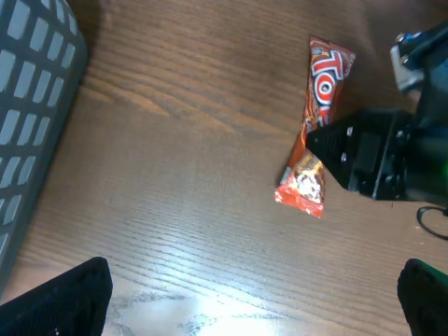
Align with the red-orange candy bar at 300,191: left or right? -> right
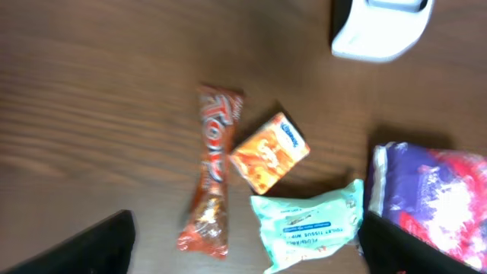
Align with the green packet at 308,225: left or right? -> right
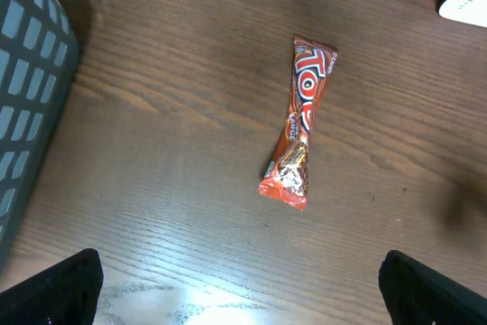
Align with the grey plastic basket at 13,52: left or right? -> left
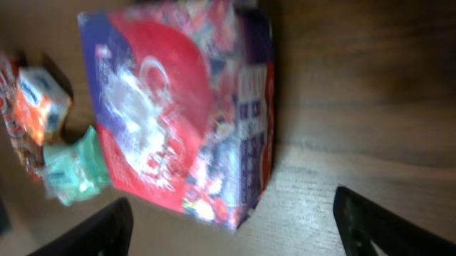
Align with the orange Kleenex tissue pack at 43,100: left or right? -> left
